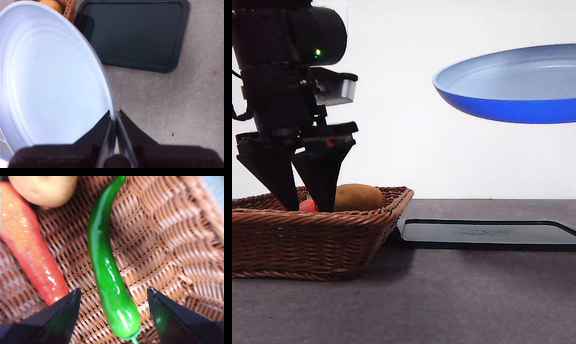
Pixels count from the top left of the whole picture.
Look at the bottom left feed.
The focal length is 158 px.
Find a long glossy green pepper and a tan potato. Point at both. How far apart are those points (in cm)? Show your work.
Long glossy green pepper: pixel (106, 270), depth ~ 14.7 cm
Tan potato: pixel (44, 188), depth ~ 12.2 cm
Gap in the image plane ~ 7.9 cm
Depth gap = 14.7 - 12.2 = 2.5 cm
Total distance = sqrt(gap in the image plane**2 + depth gap**2) = sqrt(7.9**2 + 2.5**2) = 8.3 cm
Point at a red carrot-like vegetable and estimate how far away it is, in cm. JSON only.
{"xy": [29, 249], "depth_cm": 14.1}
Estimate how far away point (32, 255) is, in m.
0.141
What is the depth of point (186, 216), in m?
0.137
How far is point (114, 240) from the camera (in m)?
0.176
